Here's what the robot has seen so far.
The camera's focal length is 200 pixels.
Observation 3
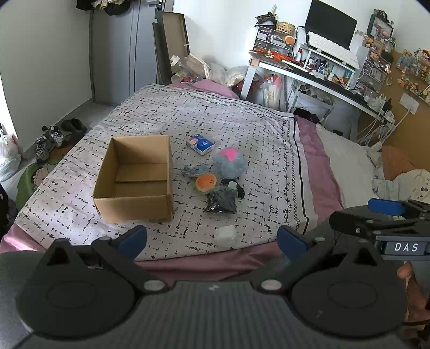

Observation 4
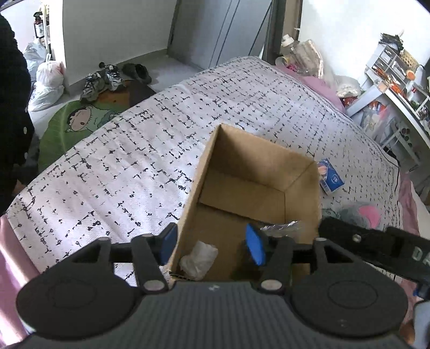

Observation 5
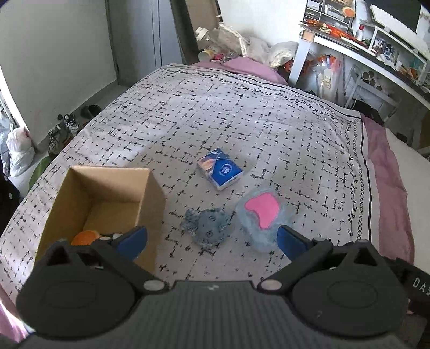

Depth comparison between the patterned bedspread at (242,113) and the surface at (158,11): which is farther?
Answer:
the surface at (158,11)
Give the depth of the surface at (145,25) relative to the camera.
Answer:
about 103.9 cm
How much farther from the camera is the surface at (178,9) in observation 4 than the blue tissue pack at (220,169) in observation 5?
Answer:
79.2 cm
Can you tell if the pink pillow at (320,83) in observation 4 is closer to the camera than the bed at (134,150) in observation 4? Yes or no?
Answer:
no
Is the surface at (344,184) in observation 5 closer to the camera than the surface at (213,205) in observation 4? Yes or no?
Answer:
no
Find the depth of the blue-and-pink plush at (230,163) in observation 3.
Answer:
about 48.6 cm
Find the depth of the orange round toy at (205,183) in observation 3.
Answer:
about 47.8 cm
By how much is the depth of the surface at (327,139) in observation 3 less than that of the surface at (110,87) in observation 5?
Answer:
60.9 cm
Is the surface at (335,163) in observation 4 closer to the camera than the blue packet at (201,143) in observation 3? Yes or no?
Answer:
yes
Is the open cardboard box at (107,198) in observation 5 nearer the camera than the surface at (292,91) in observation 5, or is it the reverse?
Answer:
the open cardboard box at (107,198) in observation 5
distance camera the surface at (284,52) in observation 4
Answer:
about 76.8 cm
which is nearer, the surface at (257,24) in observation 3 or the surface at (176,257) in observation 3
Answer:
the surface at (176,257) in observation 3
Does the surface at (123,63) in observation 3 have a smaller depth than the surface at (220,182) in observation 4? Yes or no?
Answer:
no
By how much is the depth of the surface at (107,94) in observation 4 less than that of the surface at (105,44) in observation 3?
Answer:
22.8 cm
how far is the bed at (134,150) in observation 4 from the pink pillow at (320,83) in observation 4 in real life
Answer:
about 80.4 cm
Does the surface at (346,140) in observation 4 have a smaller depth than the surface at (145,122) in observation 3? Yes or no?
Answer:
yes
